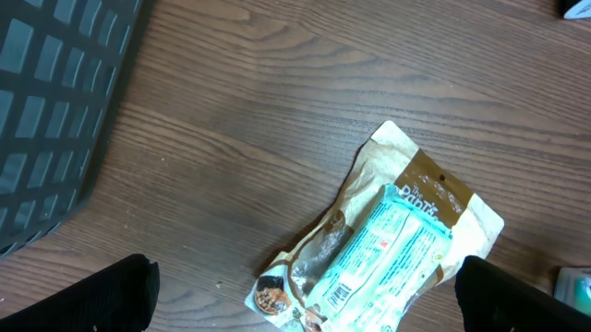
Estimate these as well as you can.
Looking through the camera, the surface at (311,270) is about 270 millimeters away.
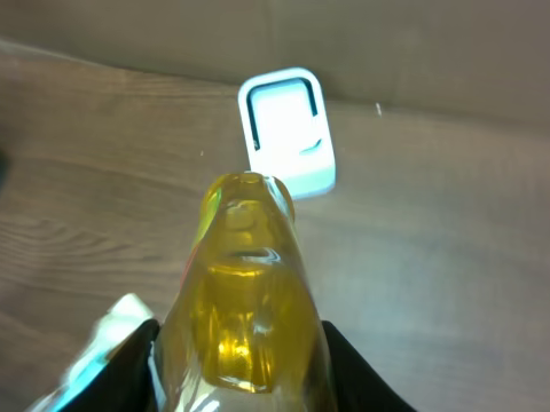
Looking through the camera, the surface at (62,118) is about 531 millimeters away.
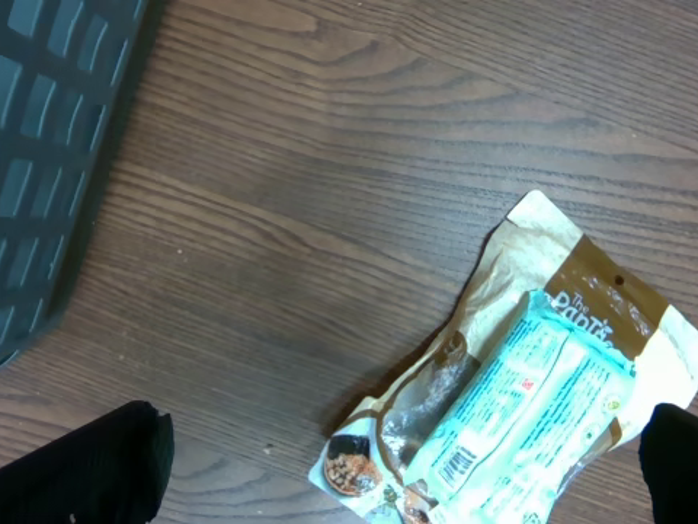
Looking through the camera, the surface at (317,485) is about 312 millimeters away.
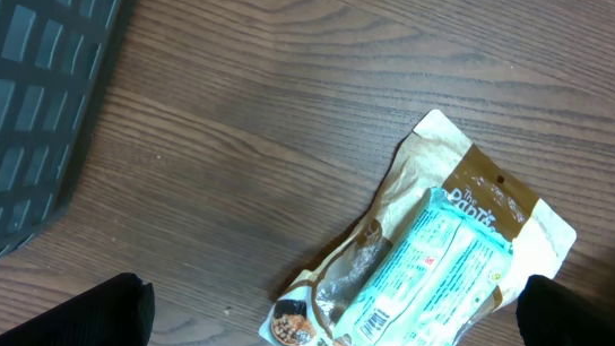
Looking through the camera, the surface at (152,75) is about 297 millimeters away.
